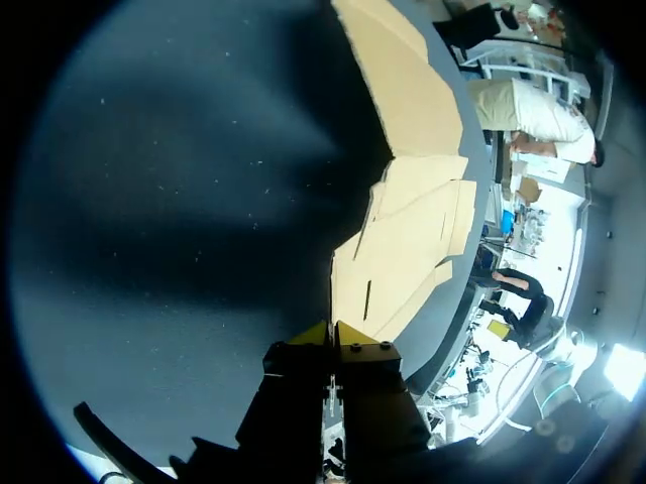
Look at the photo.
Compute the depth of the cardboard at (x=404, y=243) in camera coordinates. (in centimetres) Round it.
20cm.
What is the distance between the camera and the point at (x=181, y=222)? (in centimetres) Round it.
8cm.
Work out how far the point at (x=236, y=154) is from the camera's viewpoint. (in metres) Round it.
0.09m.
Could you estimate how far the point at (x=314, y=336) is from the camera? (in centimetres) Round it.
9cm.
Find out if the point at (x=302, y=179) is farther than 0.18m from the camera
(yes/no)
No.
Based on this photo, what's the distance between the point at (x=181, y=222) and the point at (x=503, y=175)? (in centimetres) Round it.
142cm.
